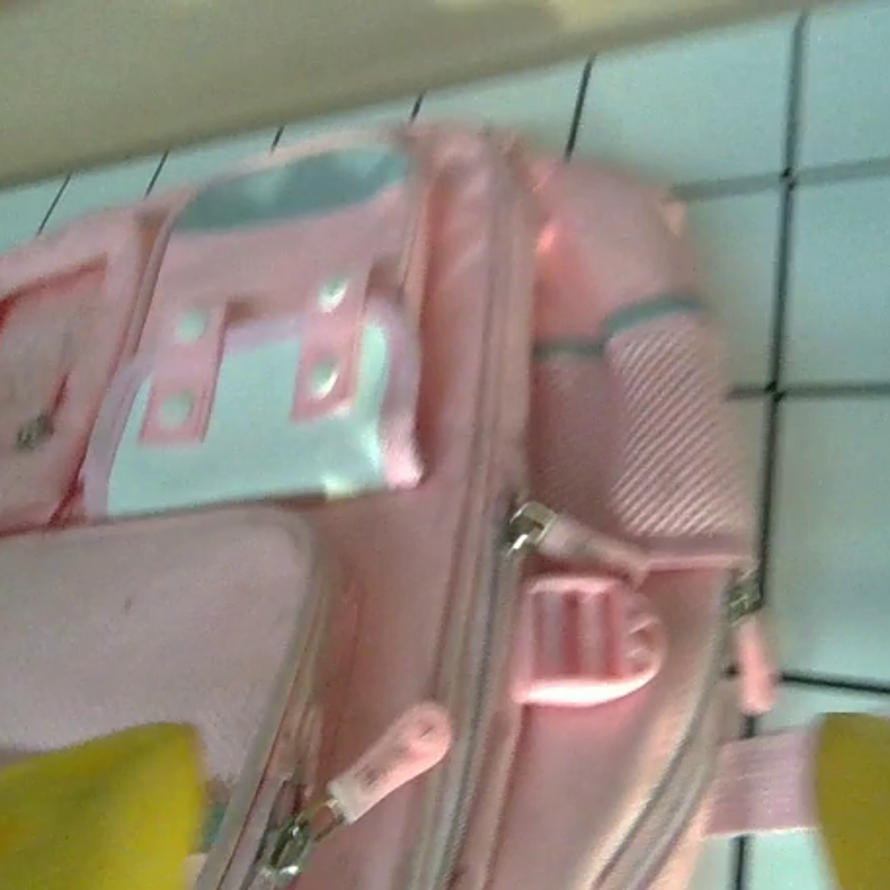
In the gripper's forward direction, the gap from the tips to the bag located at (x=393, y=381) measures 152mm.
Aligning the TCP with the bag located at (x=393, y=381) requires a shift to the left.
